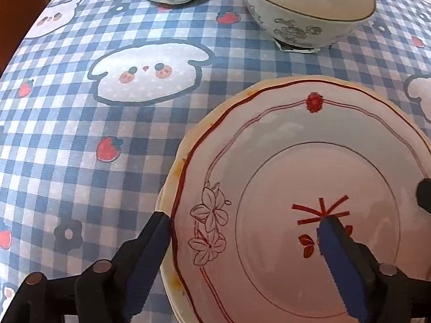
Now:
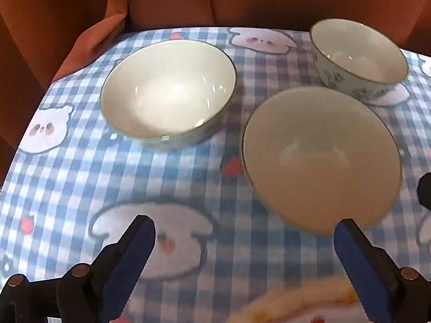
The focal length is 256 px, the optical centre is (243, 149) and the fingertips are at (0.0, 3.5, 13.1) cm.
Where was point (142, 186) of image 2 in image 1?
[144, 35]
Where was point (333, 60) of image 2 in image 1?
out of view
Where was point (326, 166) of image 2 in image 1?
[312, 6]
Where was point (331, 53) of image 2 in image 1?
out of view
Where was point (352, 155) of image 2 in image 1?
out of view
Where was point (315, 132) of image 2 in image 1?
out of view
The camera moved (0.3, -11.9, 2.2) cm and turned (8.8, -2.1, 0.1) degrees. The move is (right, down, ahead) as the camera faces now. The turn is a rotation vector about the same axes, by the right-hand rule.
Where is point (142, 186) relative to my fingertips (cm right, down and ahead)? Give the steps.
Same point in image 1: (144, 35)
Lens distortion: too large to triangulate
Depth by eye ≈ 23.3 cm
Right of the camera ≈ -9.7 cm
Down from the camera ≈ 3.5 cm
From the fingertips = (right, down, depth) - fingertips = (-9.7, 3.5, 23.3) - (0.0, 3.5, 13.1) = (-9.7, 0.0, 10.2) cm
If I closed now, would that point be between the fingertips? no
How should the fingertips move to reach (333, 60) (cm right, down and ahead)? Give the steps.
Same point in image 1: out of view, so can't triangulate
Depth by eye ≈ 29.3 cm
Right of the camera ≈ 11.4 cm
Down from the camera ≈ -11.3 cm
From the fingertips = (right, down, depth) - fingertips = (11.4, -11.3, 29.3) - (0.0, 3.5, 13.1) = (11.4, -14.8, 16.2) cm
If I closed now, would that point be between the fingertips? no
